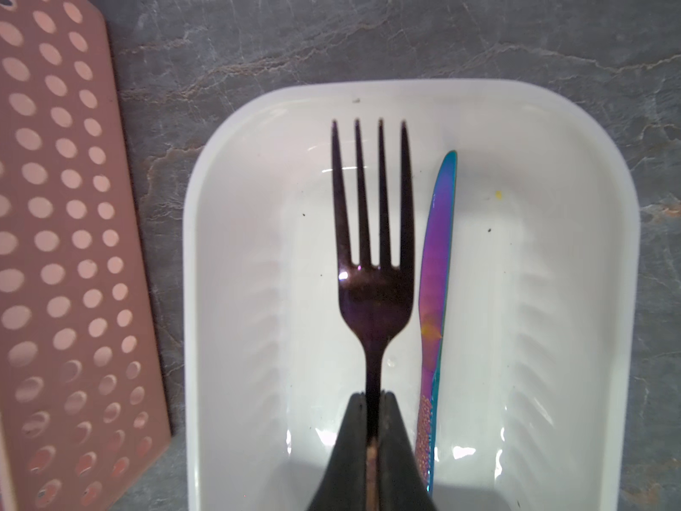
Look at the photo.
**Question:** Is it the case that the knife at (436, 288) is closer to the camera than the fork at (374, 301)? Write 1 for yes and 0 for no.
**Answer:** 0

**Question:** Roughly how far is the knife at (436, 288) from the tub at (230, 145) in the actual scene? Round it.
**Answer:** That's roughly 12 centimeters.

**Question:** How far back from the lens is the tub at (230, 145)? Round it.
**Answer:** Its depth is about 12 centimeters.

